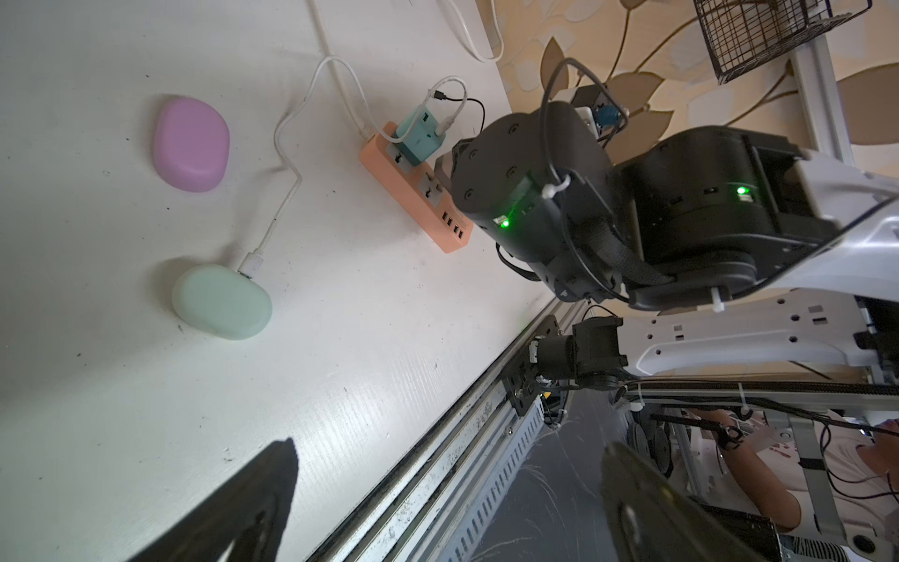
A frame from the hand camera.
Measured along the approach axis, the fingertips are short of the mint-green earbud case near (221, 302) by five inches.
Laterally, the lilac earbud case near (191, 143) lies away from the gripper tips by seven inches to the left.
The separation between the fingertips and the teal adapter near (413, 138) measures twelve inches.
